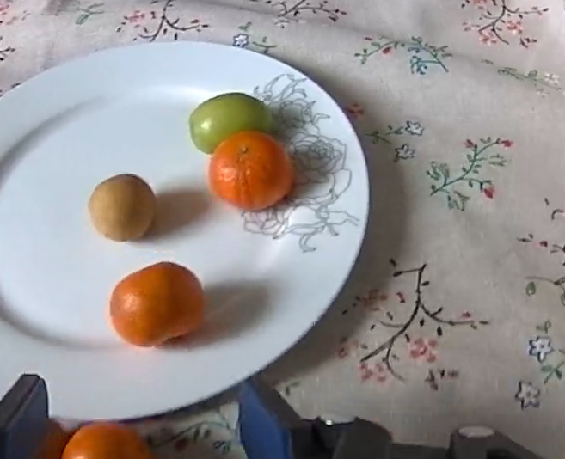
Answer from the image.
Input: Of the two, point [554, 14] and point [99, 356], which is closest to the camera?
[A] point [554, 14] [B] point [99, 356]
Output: B
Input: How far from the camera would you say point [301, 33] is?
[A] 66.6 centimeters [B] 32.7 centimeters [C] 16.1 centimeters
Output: B
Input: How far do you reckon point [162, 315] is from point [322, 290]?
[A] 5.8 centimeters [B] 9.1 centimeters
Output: A
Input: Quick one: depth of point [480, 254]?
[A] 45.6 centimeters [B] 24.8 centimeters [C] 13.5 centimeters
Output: B
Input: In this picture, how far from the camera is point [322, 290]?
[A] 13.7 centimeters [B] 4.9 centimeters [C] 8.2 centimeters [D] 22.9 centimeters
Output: D
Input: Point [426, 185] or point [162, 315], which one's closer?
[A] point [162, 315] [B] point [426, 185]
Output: A
